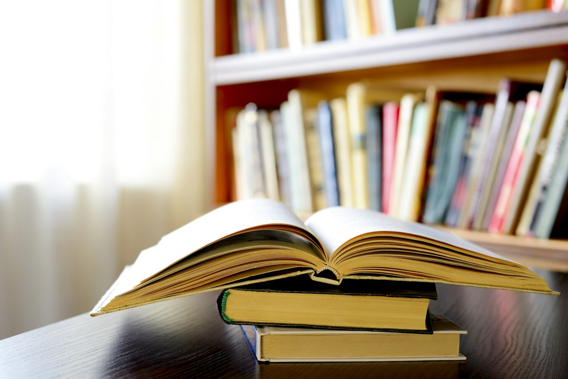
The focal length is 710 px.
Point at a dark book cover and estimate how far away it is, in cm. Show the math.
Pixel: (343, 290)
Edge pixels: (220, 294), (437, 295)
Apparent size = √((437 − 220)² + (295 − 294)²) = 217 px
Physical size ≈ 13.8 cm
Distance = focal length × physical size / apparent size = 710 × 13.8 / 217 = 45.2 cm
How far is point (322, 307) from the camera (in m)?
0.449
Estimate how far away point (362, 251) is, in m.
0.450
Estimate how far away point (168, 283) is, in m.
0.441
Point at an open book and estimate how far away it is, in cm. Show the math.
Pixel: (309, 253)
Edge pixels: (121, 273), (544, 280)
Apparent size = √((544 − 121)² + (280 − 273)²) = 423 px
Physical size ≈ 26.9 cm
Distance = focal length × physical size / apparent size = 710 × 26.9 / 423 = 45.2 cm
